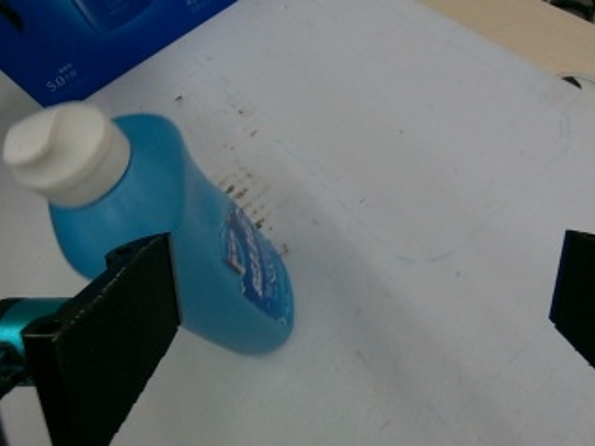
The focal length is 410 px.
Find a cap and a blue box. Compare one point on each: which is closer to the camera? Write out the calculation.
Cap: at (66, 145), depth ~ 12.8 cm
Blue box: at (62, 43), depth ~ 39.1 cm
Comparison: 12.8 < 39.1
Closer to the camera: cap
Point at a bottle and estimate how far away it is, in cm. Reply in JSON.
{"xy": [118, 177], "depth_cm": 13.9}
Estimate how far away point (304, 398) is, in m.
0.26
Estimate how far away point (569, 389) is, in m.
0.23
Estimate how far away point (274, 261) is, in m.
0.26
